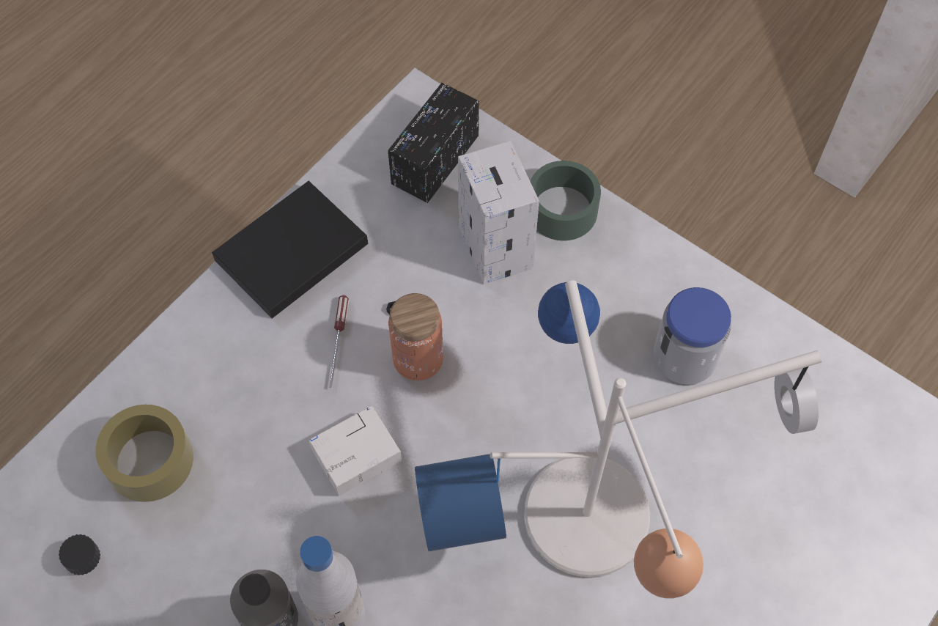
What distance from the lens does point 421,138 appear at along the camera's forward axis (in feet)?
5.234

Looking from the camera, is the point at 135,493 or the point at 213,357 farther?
the point at 213,357

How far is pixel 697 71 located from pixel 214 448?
1.657 metres

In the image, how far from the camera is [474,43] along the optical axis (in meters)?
2.785

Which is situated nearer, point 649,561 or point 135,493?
point 649,561

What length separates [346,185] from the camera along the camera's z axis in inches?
65.15

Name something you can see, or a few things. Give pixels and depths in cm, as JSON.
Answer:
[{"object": "screwdriver", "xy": [339, 326], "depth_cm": 154.0}]

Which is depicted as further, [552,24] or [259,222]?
[552,24]

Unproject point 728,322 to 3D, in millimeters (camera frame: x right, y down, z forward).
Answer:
(298, 11, 1430)

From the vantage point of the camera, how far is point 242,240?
5.207ft

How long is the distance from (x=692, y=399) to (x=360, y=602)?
42.7cm

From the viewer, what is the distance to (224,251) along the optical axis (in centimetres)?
157.9

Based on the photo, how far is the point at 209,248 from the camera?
99.64 inches

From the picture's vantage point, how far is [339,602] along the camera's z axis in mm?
1248

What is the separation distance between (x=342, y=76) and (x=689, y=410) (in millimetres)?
1497

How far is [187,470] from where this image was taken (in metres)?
1.450

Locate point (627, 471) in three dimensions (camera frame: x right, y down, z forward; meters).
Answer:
(0.185, 0.185, 1.449)

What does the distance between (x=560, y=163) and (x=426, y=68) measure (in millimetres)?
1208
